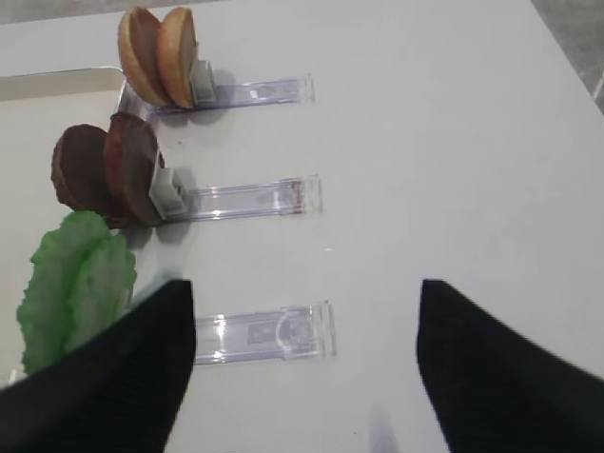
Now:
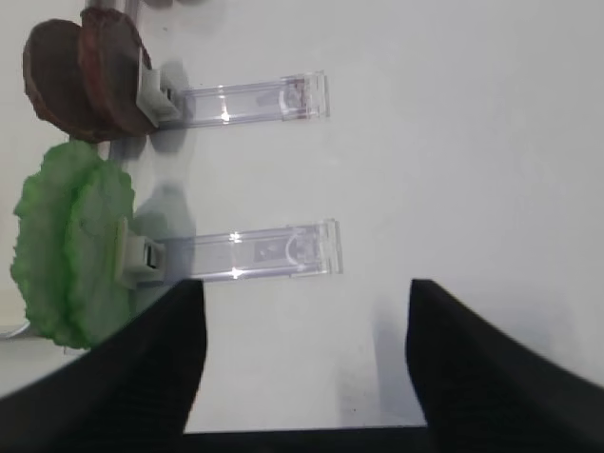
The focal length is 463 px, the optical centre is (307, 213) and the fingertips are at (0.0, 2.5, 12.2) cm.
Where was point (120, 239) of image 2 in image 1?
[119, 308]
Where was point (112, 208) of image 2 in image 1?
[116, 280]
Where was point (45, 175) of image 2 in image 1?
[62, 233]
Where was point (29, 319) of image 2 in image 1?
[25, 364]
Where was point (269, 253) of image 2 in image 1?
[263, 336]
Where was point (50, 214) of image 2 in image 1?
[62, 268]
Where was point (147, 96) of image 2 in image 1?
[159, 190]
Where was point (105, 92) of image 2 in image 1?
[123, 179]
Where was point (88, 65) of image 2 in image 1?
[112, 155]
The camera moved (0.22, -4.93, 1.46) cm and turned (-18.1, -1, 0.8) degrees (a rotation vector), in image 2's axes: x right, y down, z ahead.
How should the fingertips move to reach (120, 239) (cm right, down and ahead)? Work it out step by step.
Same point in image 1: (119, 308)
Lens distortion: small
Without the rotation = (119, 308) rotated by (18.1, 1, -0.8) degrees = (131, 163)
Parallax in y = 163 - 239 = -76 px
Pixels from centre = 163 - 213 = -50 px
Depth = (focal length × move down - pixels from centre × move ahead) / parallax = (463 × (-4.93) - (-50) × 1.46) / (-76) = (-2282.59 - (-73)) / (-76) = -2209.59 / (-76) = 29.1 cm
Right of the camera = (x - centre x) × depth / focal length = (120 - 307) × 29.1 / 463 = -11.8 cm
Down from the camera = (y - centre y) × depth / focal length = (239 - 213) × 29.1 / 463 = 1.6 cm
Offset = (right, down, depth) - fingertips = (-11.8, 1.6, 29.1) - (0.0, 2.5, 12.2) = (-11.8, -0.9, 16.9) cm
Between the fingers? no
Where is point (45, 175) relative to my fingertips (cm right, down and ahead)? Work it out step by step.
Same point in image 1: (62, 233)
Lens distortion: small
Without the rotation = (62, 233) rotated by (18.1, 1, -0.8) degrees = (63, 88)
Parallax in y = 88 - 175 = -87 px
Pixels from centre = 88 - 213 = -125 px
Depth = (focal length × move down - pixels from centre × move ahead) / parallax = (463 × (-4.93) - (-125) × 1.46) / (-87) = (-2282.59 - (-182.5)) / (-87) = -2100.09 / (-87) = 24.1 cm
Right of the camera = (x - centre x) × depth / focal length = (45 - 307) × 24.1 / 463 = -13.6 cm
Down from the camera = (y - centre y) × depth / focal length = (175 - 213) × 24.1 / 463 = -2.0 cm
Offset = (right, down, depth) - fingertips = (-13.6, -2.0, 24.1) - (0.0, 2.5, 12.2) = (-13.6, -4.5, 11.9) cm
Between the fingers? no
